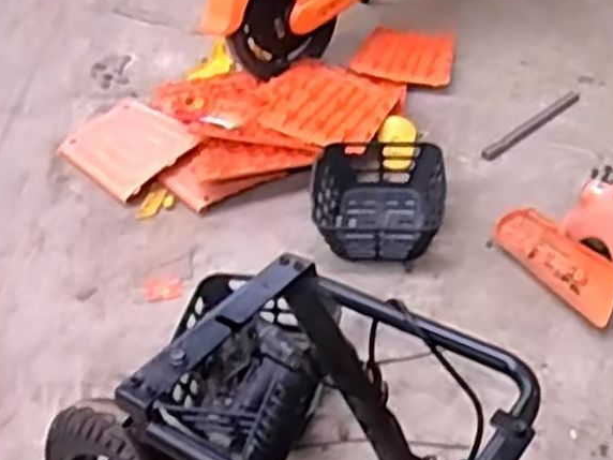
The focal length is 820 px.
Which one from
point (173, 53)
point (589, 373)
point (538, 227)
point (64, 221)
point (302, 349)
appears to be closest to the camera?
point (302, 349)

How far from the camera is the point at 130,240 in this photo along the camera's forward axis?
1.939 metres

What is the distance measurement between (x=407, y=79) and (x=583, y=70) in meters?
0.559

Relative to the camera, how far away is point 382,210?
2.015 meters

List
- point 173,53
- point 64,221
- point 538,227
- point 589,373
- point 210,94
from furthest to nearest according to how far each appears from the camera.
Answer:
point 173,53 > point 210,94 > point 64,221 > point 538,227 > point 589,373

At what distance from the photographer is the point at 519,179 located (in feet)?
6.730

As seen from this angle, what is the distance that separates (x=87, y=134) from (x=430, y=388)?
4.128 feet

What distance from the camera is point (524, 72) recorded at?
2538 mm

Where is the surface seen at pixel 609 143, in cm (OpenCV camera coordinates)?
(83.2, -23.9, 222.6)

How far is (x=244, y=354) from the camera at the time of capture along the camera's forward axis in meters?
0.724

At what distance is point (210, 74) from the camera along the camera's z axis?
8.786 feet

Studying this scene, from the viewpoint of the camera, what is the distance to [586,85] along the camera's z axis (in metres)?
2.486

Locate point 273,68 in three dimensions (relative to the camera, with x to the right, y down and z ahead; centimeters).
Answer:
(-10.0, -49.7, 253.8)

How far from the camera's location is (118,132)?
7.395 ft

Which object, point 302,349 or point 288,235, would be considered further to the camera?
point 288,235

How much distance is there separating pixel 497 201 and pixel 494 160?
18.5 centimetres

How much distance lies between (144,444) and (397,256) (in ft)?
3.947

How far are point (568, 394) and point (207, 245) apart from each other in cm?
87.8

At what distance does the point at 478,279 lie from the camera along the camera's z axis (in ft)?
5.835

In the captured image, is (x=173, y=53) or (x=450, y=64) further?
(x=173, y=53)

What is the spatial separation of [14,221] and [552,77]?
160.6 centimetres

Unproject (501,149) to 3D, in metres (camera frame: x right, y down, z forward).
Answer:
(0.515, -0.213, 2.160)

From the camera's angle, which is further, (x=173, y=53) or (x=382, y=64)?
(x=173, y=53)
